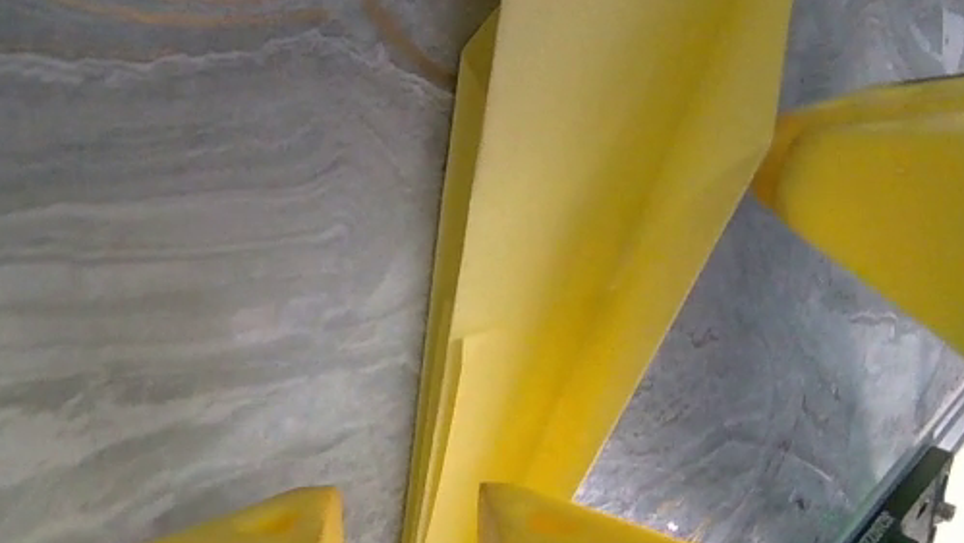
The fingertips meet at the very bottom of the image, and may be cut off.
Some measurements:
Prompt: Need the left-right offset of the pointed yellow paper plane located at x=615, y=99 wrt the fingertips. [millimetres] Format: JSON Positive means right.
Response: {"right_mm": 38}

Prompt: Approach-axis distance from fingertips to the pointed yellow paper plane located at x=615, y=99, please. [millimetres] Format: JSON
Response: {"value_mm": 68}

